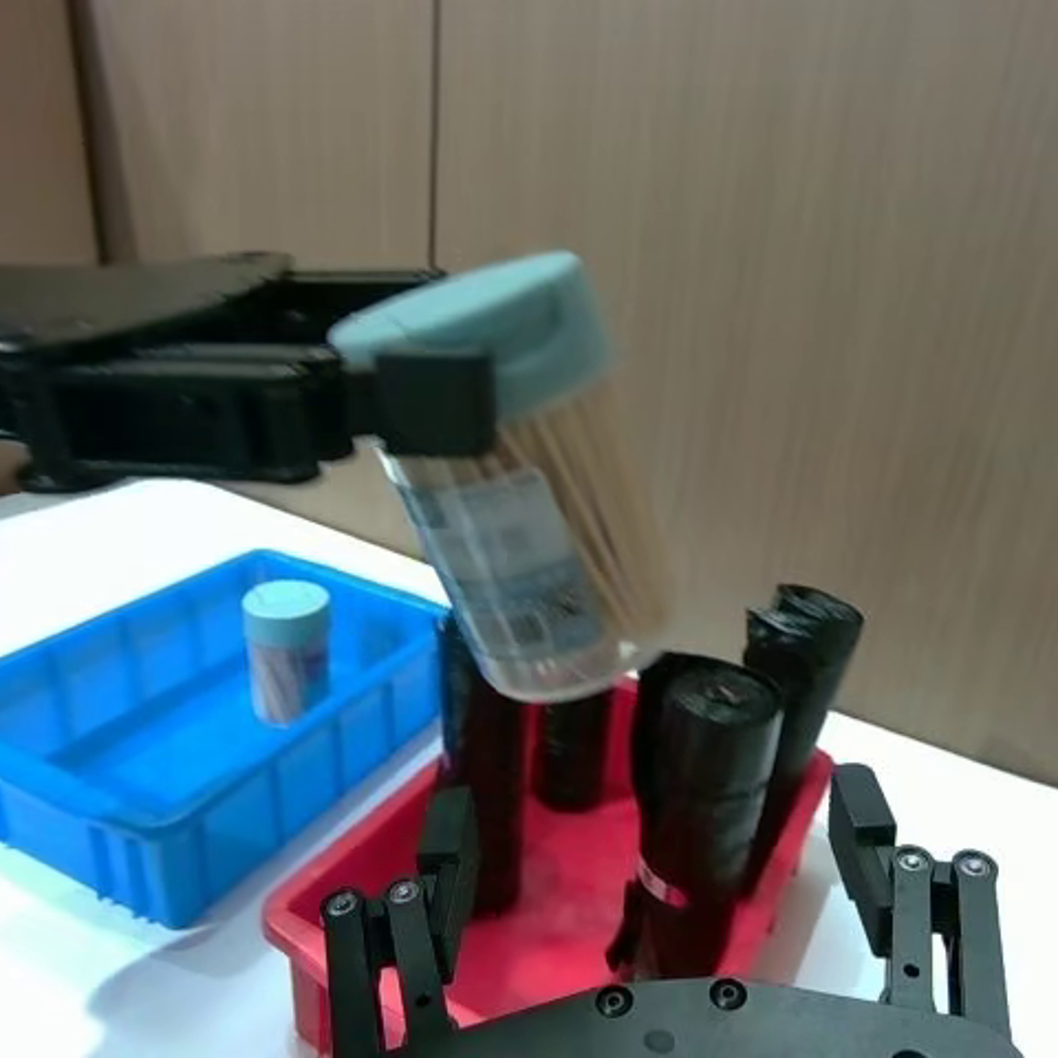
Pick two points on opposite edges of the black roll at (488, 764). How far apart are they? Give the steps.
True span: about 3.7 cm
Endpoints: (441, 765), (523, 764)
Span in pixels = sqrt((523 - 441)^2 + (765 - 764)^2) = 82 px
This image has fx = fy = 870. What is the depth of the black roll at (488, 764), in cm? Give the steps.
Distance = focal length * true span / span in pixels = 870 * 3.7 / 82 = 39.3 cm
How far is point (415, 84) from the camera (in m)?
0.644
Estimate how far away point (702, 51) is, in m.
0.546
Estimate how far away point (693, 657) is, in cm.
36.3
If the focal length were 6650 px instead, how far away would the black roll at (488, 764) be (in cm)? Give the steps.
Distance = focal length * true span / span in pixels = 6650 * 3.7 / 82 = 300.1 cm
